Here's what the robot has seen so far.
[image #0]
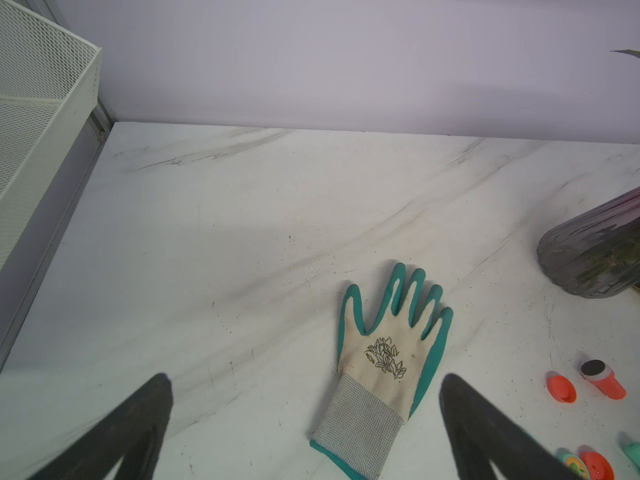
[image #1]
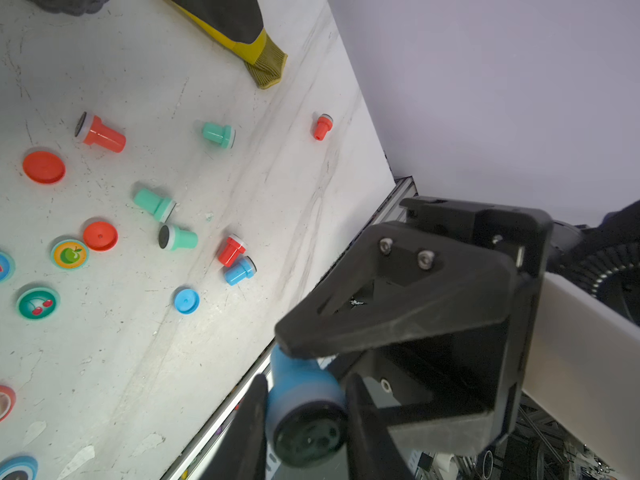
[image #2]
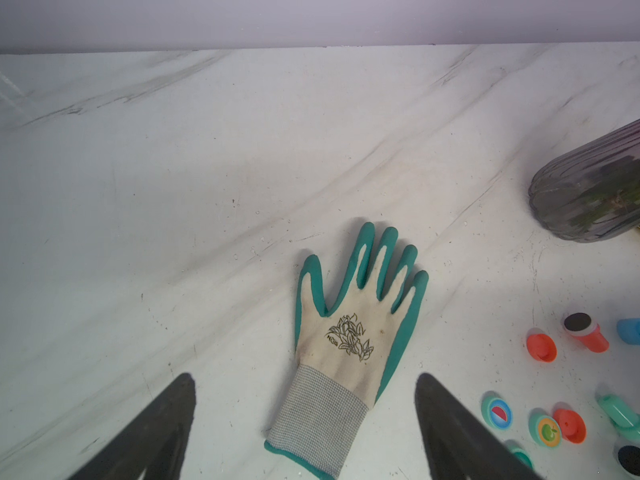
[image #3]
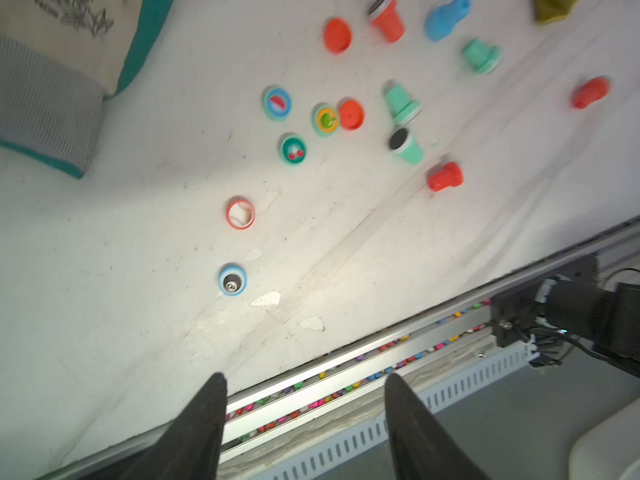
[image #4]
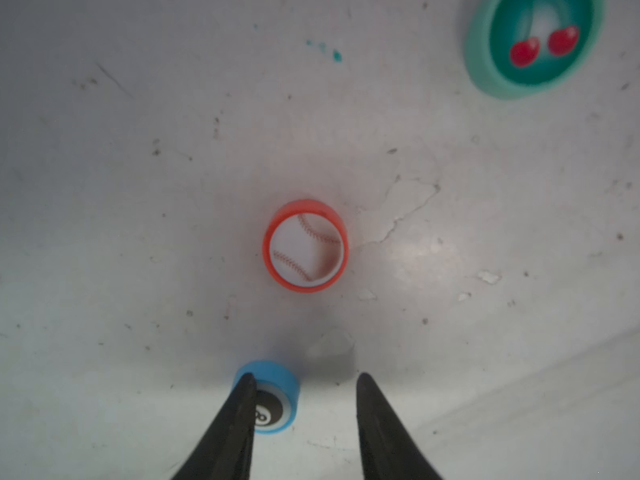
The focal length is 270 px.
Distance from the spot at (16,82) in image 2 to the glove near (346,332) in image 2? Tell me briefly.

Around 48.1 centimetres.

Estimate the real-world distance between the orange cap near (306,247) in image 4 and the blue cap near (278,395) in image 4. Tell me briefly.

Somewhere around 5.2 centimetres.

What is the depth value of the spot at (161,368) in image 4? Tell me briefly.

10.4 centimetres.

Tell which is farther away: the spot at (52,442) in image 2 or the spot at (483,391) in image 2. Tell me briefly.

Farther: the spot at (483,391) in image 2

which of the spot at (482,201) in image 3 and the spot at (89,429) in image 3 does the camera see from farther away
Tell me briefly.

The spot at (482,201) in image 3.

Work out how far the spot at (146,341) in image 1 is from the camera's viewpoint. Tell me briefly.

Somewhere near 27.5 centimetres.

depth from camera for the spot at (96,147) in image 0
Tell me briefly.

42.6 centimetres or so.

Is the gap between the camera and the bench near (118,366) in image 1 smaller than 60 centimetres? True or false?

True

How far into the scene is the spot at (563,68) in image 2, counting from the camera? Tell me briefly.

Its depth is about 44.1 centimetres.

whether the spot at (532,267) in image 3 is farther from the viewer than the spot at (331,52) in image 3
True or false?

True

